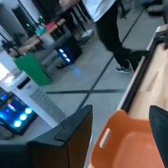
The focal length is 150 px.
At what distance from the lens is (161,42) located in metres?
0.623

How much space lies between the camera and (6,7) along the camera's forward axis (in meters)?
3.716

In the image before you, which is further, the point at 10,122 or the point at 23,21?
the point at 23,21

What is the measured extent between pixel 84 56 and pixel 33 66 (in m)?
1.114

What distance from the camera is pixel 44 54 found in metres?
3.338

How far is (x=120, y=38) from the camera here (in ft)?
10.614

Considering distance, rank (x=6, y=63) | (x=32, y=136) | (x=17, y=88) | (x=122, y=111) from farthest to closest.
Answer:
(x=6, y=63), (x=32, y=136), (x=17, y=88), (x=122, y=111)

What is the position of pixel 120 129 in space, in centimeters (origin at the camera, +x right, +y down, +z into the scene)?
(9.1, 11.2, 36.5)

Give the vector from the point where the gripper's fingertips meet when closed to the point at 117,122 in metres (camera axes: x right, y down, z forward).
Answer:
(0.055, 0.073, 0.254)

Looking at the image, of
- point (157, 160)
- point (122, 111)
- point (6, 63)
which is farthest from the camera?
point (6, 63)

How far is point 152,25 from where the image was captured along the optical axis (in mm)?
2865

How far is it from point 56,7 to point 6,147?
4823 millimetres

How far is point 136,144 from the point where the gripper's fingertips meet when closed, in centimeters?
28.9

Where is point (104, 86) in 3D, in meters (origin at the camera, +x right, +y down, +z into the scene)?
(0.307, 0.044, 2.186)

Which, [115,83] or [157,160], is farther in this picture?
[115,83]

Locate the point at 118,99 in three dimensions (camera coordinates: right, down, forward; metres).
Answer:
(0.428, 0.192, 1.812)

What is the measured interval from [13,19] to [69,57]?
158.9cm

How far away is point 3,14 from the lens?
3679mm

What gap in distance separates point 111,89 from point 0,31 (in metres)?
2.961

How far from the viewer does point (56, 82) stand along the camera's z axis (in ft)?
10.859

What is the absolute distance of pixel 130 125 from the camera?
1.182 ft

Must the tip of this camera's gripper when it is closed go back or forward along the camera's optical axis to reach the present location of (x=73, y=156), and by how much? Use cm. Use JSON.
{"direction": "back", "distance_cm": 4.4}

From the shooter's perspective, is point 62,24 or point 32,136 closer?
point 32,136

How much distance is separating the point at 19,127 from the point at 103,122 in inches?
56.63

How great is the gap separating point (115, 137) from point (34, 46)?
3.301 meters

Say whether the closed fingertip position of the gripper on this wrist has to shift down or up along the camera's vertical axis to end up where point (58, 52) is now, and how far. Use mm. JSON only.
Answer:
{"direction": "up", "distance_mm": 722}

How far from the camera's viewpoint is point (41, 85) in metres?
3.555
